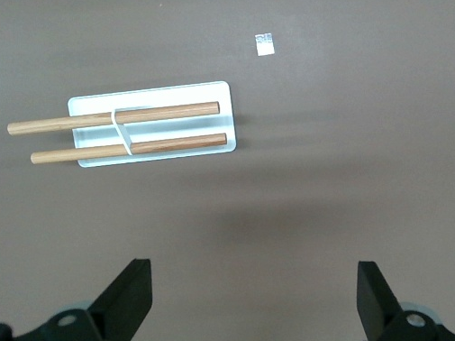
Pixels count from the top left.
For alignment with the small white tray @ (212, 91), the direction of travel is left.
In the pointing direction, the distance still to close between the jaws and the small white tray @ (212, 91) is 369 mm.
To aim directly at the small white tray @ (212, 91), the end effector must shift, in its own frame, up.
